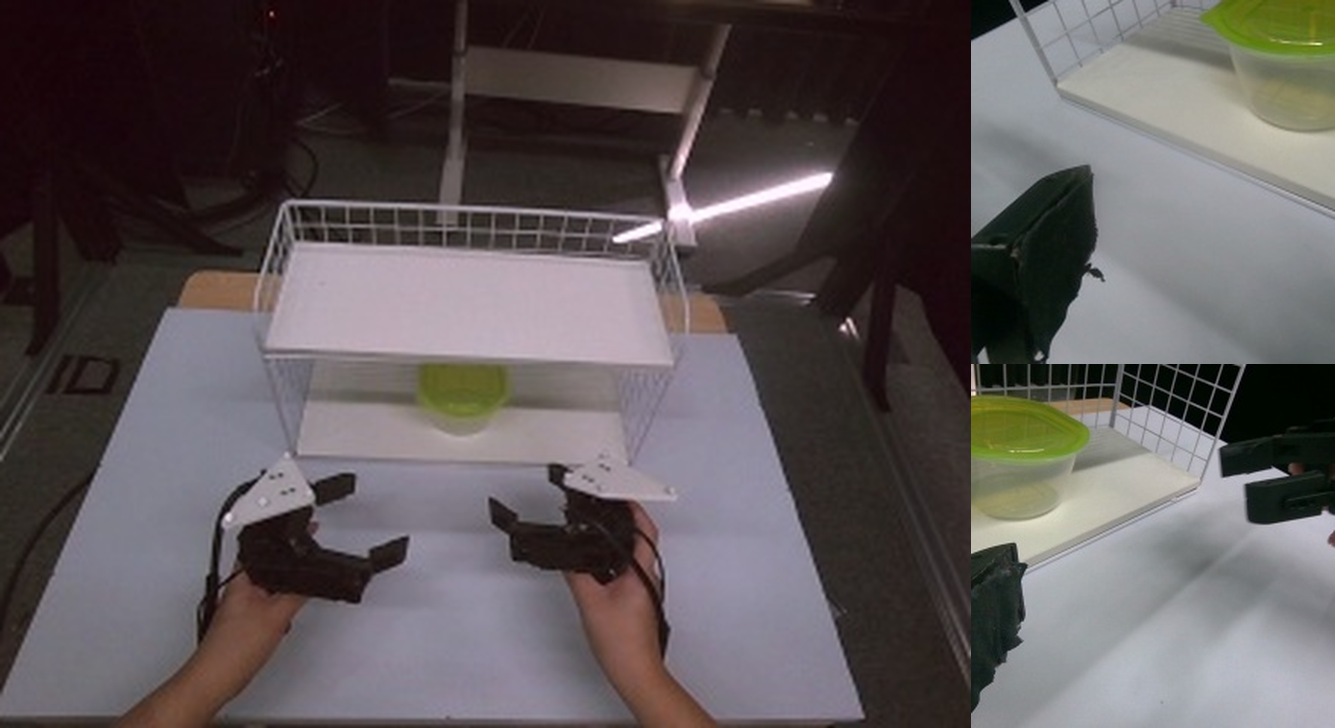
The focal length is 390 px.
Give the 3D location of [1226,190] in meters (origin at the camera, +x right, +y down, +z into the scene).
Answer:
(0.043, 0.005, 0.225)

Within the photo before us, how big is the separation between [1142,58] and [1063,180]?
10.46 inches

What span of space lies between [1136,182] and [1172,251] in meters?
0.060

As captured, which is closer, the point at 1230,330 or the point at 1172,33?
the point at 1230,330

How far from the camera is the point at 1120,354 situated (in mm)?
176

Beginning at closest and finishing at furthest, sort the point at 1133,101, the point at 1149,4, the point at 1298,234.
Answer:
the point at 1298,234, the point at 1133,101, the point at 1149,4

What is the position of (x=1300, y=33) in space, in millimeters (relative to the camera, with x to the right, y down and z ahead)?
(76, -77, 191)

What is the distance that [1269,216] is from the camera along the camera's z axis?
0.672 ft

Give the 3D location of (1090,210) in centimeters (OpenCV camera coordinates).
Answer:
(-1.4, 0.6, 9.0)

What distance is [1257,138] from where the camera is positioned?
230 mm

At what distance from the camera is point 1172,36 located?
343mm

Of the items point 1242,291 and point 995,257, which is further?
point 1242,291

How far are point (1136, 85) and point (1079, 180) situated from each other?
0.748 ft

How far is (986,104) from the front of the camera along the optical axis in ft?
1.189

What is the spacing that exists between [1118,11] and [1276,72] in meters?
0.297

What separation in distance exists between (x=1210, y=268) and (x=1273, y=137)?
89 mm

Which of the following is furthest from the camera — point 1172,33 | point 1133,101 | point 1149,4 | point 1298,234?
point 1149,4

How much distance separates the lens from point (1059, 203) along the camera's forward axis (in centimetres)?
7.9

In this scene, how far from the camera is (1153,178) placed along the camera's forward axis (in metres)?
0.248

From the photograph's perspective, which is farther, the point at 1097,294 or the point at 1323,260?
the point at 1097,294

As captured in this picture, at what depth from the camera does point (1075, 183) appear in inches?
3.39

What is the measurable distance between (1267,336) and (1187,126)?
0.459 ft

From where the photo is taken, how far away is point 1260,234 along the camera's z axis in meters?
0.199
